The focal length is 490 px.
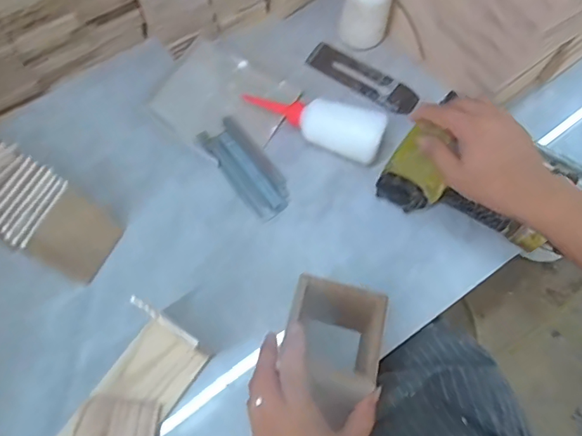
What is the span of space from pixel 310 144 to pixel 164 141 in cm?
17.9

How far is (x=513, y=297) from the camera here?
4.095 ft

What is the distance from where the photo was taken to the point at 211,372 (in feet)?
1.687

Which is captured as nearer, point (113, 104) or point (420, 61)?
point (113, 104)

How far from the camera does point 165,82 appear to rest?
0.608 m

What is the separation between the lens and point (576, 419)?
1.142 metres

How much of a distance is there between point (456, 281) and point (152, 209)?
0.363m

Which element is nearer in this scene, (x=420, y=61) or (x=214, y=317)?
(x=214, y=317)

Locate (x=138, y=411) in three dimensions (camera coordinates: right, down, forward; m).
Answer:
(-0.151, 0.192, 0.481)

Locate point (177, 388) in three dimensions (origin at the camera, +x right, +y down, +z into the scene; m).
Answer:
(-0.117, 0.175, 0.500)

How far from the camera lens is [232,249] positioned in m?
0.563

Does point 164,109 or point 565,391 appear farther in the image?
point 565,391

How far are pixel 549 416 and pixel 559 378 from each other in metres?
0.095

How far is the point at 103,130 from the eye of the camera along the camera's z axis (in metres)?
0.588

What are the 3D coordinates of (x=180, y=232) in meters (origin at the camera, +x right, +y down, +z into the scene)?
(-0.128, 0.017, 0.564)

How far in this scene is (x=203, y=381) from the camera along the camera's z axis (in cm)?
50.8

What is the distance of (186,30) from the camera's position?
0.624 meters

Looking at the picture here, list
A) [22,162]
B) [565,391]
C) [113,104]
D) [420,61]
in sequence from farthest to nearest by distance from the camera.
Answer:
[565,391] > [420,61] > [113,104] > [22,162]

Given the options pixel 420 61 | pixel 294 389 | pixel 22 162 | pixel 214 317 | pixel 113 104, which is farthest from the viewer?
pixel 420 61

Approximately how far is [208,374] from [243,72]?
1.229 ft

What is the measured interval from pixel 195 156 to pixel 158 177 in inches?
2.01

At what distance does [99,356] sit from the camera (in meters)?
0.512

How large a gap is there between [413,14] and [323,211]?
0.282 m
